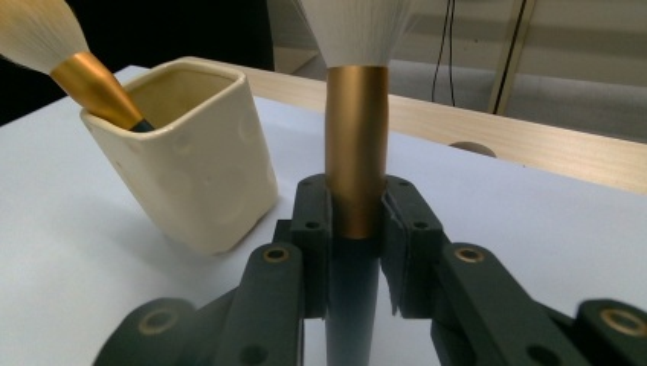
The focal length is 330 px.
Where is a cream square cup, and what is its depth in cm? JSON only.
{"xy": [194, 170], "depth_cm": 18.7}
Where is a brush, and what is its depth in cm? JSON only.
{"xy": [43, 43], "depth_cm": 16.6}
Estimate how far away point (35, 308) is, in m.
0.224
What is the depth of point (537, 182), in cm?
25.7
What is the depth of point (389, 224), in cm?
7.7
